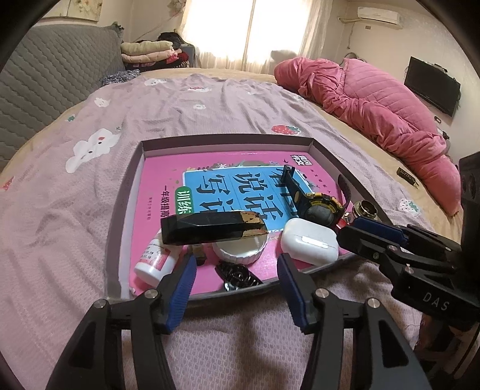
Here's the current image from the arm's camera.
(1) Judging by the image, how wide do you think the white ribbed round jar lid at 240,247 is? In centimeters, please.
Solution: The span of the white ribbed round jar lid at 240,247 from edge to edge is 2.2 cm.
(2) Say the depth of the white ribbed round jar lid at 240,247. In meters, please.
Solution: The distance between the lens and the white ribbed round jar lid at 240,247 is 0.148 m.
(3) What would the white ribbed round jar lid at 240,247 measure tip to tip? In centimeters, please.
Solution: Measured end to end, the white ribbed round jar lid at 240,247 is approximately 3.9 cm.
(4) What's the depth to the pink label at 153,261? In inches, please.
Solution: The estimated depth of the pink label at 153,261 from the camera is 4.7 in.
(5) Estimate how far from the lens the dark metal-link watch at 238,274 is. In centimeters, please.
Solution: The dark metal-link watch at 238,274 appears at a camera distance of 14.1 cm.
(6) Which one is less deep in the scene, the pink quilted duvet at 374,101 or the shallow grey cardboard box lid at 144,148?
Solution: Between the pink quilted duvet at 374,101 and the shallow grey cardboard box lid at 144,148, the one that comes first in depth is the shallow grey cardboard box lid.
